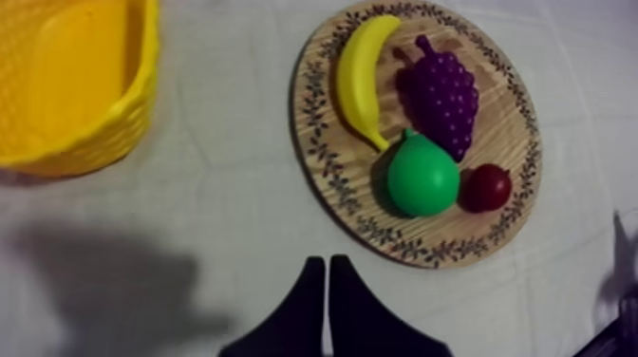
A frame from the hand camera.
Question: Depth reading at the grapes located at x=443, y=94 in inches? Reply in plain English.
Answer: It's 14.4 inches away.

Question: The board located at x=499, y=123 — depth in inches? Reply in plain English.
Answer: Somewhere near 16.2 inches.

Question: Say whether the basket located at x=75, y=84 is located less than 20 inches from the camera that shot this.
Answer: yes

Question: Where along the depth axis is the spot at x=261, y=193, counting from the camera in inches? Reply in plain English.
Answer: Its depth is about 13.6 inches.

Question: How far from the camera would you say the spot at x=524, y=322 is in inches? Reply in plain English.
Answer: 14.5 inches from the camera.

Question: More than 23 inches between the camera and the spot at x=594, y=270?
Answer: no

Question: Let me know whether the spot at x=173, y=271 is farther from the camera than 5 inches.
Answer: yes

